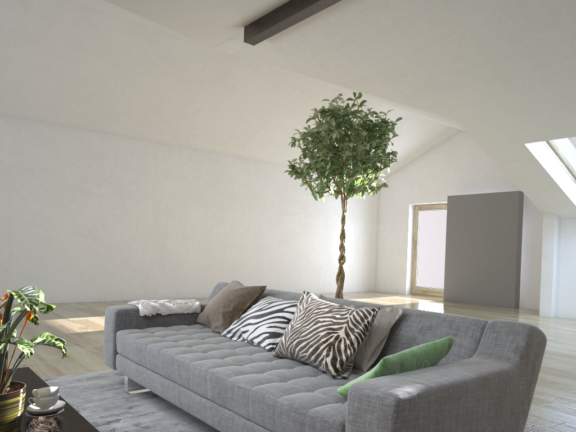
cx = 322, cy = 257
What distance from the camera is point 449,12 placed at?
4.94 m

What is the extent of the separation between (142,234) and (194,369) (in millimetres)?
6855

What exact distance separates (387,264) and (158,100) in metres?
6.72

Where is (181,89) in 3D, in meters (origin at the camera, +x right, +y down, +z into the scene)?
(-2.13, -2.54, 7.54)

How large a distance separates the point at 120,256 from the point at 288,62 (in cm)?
433

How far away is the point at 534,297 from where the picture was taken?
9530mm

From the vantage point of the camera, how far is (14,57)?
20.6 feet

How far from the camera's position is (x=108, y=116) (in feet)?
25.6

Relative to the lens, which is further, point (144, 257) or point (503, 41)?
point (144, 257)

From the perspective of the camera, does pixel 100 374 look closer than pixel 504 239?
Yes

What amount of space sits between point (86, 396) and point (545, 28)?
4.99 meters

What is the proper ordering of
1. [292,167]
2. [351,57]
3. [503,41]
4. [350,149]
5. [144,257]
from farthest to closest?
[144,257], [351,57], [503,41], [292,167], [350,149]

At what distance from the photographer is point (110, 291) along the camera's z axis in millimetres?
8332

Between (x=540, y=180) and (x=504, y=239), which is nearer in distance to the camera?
(x=540, y=180)

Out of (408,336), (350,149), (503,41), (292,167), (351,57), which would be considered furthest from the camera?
(351,57)

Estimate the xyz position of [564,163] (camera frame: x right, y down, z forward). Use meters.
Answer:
(3.60, -1.40, 7.43)

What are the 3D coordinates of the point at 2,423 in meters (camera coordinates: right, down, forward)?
(-1.00, 0.52, 1.56)

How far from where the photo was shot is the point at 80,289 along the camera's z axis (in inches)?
316

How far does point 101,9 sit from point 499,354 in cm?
552

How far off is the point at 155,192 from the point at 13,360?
5.22m

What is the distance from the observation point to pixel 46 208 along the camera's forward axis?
25.2ft

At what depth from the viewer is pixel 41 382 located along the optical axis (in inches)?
87.4

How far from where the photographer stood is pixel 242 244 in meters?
9.99
